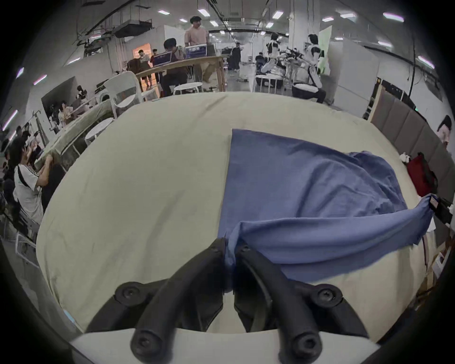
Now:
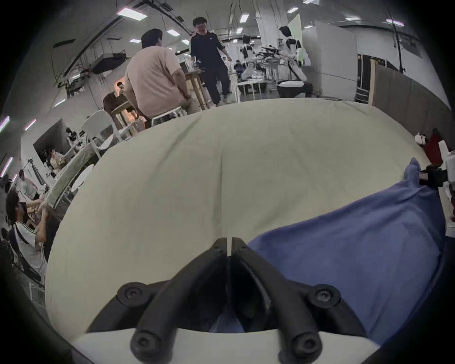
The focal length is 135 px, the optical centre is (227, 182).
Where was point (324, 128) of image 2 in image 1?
[316, 123]
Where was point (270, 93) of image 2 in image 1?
[285, 90]
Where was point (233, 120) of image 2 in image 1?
[252, 104]
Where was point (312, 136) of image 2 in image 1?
[305, 125]
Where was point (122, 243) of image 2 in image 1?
[166, 158]
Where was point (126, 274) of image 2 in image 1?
[170, 175]
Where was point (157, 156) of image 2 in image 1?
[193, 114]
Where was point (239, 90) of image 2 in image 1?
[256, 81]
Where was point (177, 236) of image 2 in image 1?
[215, 154]
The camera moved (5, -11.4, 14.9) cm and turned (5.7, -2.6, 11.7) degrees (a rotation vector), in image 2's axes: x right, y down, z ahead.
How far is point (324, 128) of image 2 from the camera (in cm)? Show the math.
In image 1: (316, 123)
Lens distortion: too large to triangulate
Estimated depth ~ 31.9 cm
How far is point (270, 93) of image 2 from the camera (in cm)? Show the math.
In image 1: (285, 90)
Lens distortion: too large to triangulate
Estimated depth ~ 264.0 cm
